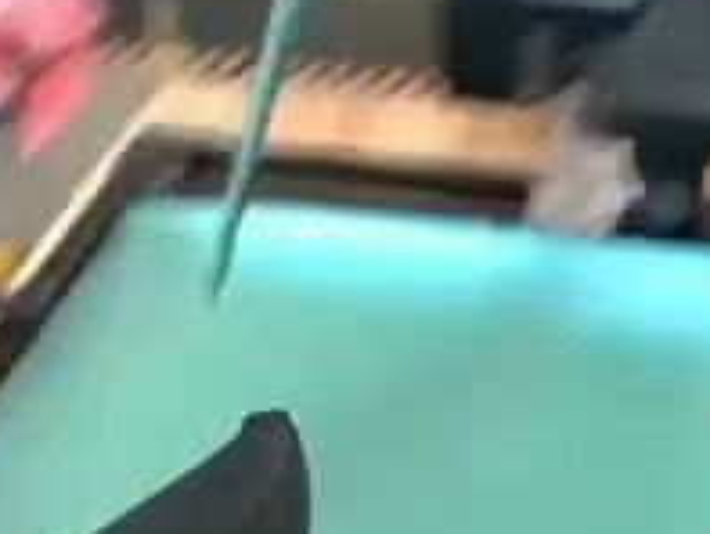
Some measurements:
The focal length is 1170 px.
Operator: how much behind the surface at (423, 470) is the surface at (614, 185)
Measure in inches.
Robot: 6 inches, approximately.
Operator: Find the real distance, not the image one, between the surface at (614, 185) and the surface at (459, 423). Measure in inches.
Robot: That's roughly 9 inches.
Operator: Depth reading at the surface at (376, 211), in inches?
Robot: About 31 inches from the camera.
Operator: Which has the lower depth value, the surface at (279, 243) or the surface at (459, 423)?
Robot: The surface at (459, 423) sits closer.
